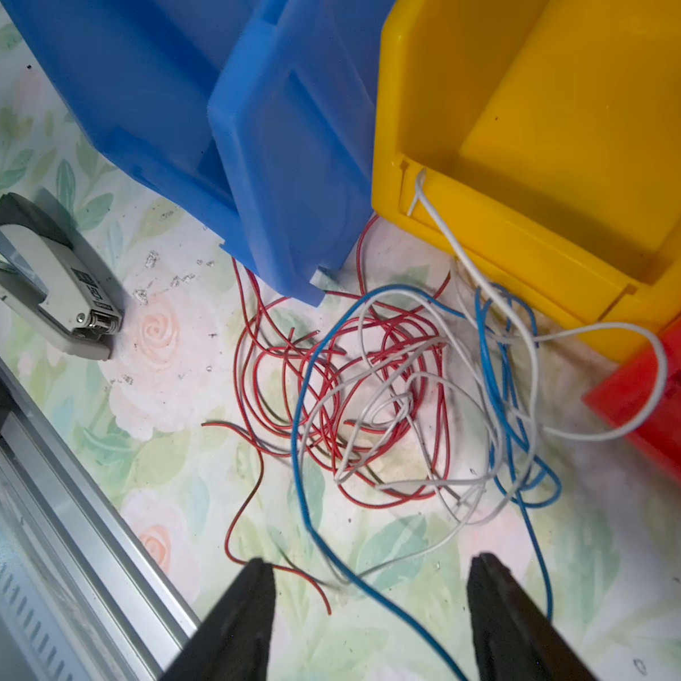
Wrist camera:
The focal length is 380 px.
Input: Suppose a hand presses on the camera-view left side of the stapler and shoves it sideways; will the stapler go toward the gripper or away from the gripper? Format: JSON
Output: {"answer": "toward the gripper"}
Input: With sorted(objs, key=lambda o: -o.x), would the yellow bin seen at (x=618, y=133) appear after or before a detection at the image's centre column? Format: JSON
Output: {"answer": "before"}
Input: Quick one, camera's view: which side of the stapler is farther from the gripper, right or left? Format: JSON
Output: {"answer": "left"}
